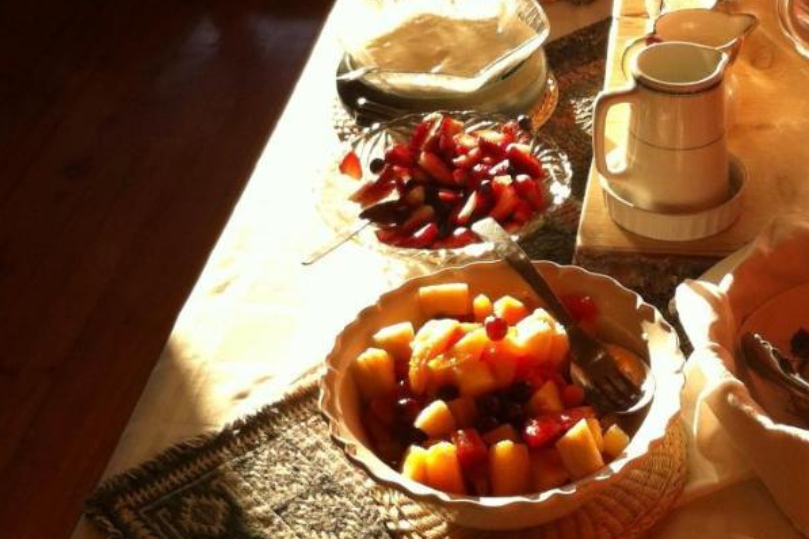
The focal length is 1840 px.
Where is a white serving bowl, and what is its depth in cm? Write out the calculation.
Location: (503, 281)
Edges: (327, 416), (683, 360)
Span in pixels = sqrt((683 - 327)^2 + (416 - 360)^2) = 360 px
Actual span ≈ 27.3 cm
Distance from the camera = focal length * actual span / span in pixels = 1840 * 27.3 / 360 = 139.5 cm
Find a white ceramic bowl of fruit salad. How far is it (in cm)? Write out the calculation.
Location: (495, 392)
Edges: (321, 402), (679, 389)
Span in pixels = sqrt((679 - 321)^2 + (402 - 389)^2) = 358 px
Actual span ≈ 26.9 cm
Distance from the camera = focal length * actual span / span in pixels = 1840 * 26.9 / 358 = 138.3 cm
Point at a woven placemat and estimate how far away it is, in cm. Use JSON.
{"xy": [550, 538], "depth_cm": 136.0}
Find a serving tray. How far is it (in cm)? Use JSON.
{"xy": [804, 156], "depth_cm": 172.9}
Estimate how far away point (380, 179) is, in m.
1.729
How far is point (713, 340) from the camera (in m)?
1.414
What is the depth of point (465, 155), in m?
1.735
